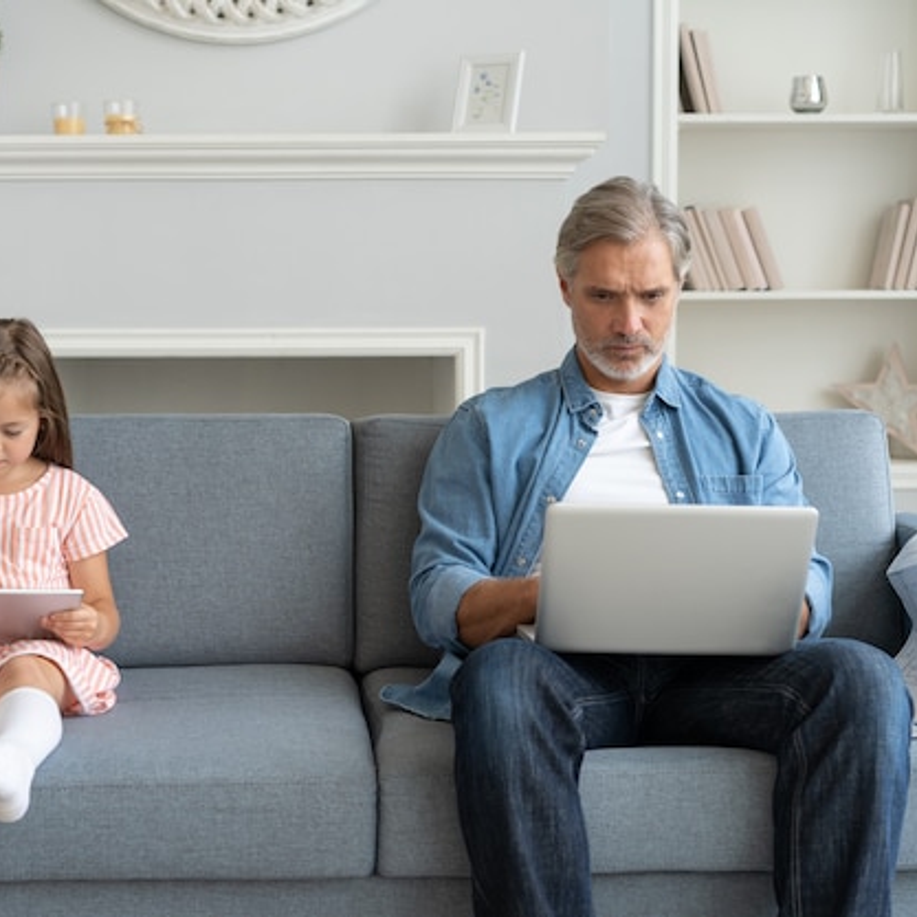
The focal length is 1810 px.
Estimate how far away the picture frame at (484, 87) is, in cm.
404.7
